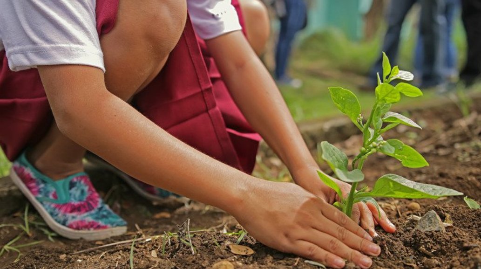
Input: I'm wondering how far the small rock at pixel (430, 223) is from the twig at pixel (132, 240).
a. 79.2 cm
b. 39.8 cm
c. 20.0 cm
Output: b. 39.8 cm
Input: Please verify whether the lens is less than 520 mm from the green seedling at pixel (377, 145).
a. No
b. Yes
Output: a. No
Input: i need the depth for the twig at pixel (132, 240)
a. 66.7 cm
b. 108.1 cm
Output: b. 108.1 cm
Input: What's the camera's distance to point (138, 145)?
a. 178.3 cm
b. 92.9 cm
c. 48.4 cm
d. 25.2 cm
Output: b. 92.9 cm
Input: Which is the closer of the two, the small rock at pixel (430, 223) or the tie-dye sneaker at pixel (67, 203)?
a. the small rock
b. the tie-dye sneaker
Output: a. the small rock
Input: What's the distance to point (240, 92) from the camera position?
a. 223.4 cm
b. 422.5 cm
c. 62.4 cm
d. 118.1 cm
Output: d. 118.1 cm
